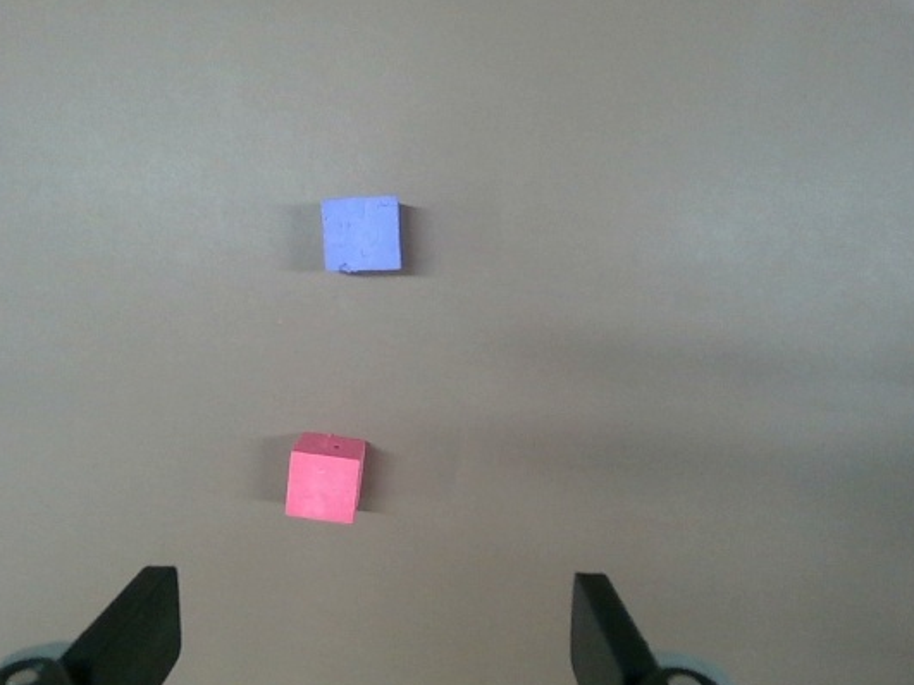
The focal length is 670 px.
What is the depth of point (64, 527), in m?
0.645
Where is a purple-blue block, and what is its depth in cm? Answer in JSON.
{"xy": [362, 226], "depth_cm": 54.2}
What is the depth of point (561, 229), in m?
0.599
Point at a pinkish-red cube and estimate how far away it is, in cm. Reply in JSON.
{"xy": [327, 462], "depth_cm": 57.4}
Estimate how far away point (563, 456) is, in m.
0.631
